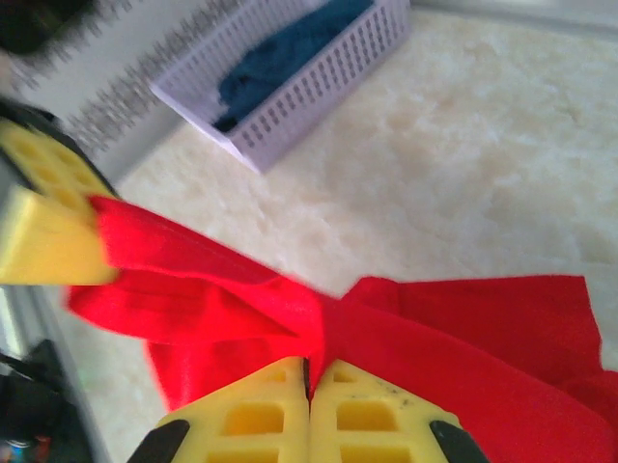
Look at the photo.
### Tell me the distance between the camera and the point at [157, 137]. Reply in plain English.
In this image, the depth of the point at [157, 137] is roughly 0.676m.

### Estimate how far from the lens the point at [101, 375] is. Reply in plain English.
From the viewpoint of this photo, the point at [101, 375] is 0.442m away.

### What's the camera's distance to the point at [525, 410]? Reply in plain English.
The point at [525, 410] lies at roughly 0.233m from the camera.

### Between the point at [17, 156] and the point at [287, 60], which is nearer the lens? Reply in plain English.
Between the point at [287, 60] and the point at [17, 156], the lens is nearest to the point at [17, 156].

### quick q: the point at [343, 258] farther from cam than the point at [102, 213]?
Yes.

